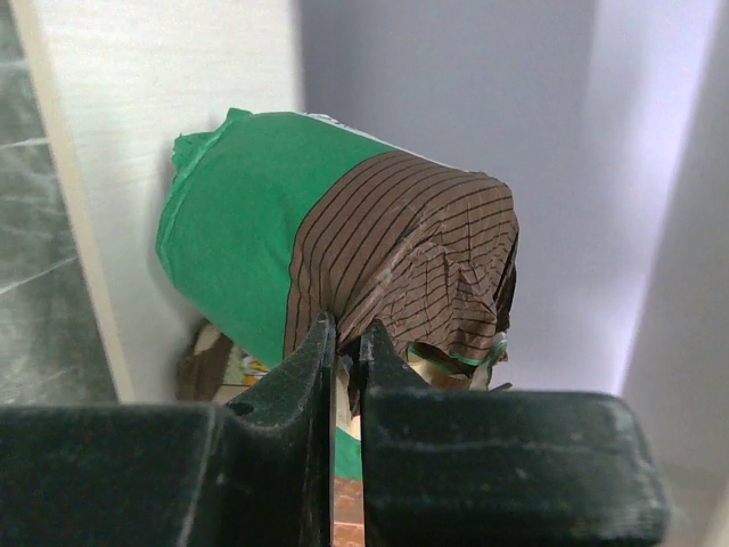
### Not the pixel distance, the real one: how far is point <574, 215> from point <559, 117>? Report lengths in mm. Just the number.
79

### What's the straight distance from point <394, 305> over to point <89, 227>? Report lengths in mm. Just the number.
170

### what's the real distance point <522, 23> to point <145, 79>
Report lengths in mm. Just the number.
268

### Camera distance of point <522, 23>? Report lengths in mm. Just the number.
335

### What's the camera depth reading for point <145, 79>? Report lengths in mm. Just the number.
232

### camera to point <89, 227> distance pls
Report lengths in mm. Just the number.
220

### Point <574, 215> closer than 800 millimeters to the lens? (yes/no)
Yes

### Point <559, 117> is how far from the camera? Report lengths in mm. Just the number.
347

